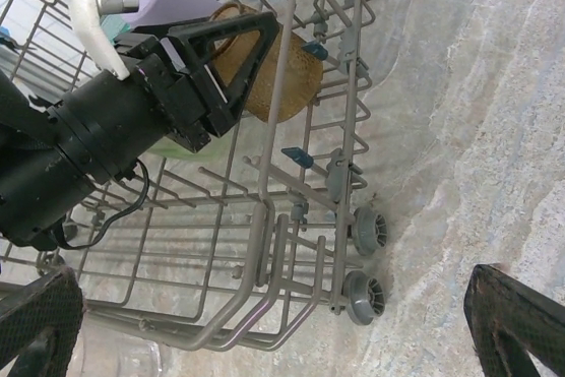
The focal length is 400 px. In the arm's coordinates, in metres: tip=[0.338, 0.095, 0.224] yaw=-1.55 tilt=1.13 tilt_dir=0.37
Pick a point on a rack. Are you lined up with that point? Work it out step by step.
Rack: at (232, 253)
Spot straight below the gripper: (478, 349)
Gap right in the image ≈ -0.201 m
Gap up in the image ≈ 0.093 m
Image right, in the arm's axes = (cos(yaw), sin(yaw)) = (cos(-1.55), sin(-1.55)) = (0.021, -1.000)
Image up, in the arm's axes = (-sin(yaw), cos(yaw)) = (1.000, 0.021)
Move = gap right × image right + gap up × image up = -0.201 × (0.021, -1.000) + 0.093 × (1.000, 0.021) = (0.089, 0.203) m
Target = tip + move = (0.338, 0.095) + (0.089, 0.203) = (0.427, 0.298) m
Length of the move = √(0.089² + 0.203²) = 0.222 m
Lined up (within 0.02 m)? 0.222 ≥ 0.02, so no
